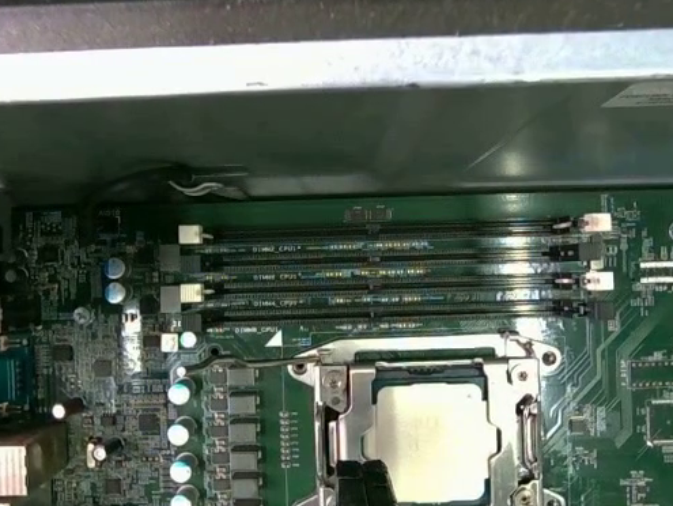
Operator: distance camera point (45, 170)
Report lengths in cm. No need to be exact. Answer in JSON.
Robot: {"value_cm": 15}
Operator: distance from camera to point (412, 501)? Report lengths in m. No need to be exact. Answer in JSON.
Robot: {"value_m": 0.19}
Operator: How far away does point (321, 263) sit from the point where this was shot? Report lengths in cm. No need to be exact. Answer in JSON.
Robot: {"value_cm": 20}
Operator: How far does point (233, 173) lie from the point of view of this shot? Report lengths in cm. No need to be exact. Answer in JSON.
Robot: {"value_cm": 18}
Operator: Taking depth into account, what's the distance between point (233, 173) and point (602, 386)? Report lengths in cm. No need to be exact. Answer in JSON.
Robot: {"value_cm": 16}
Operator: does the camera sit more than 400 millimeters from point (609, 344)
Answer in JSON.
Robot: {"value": false}
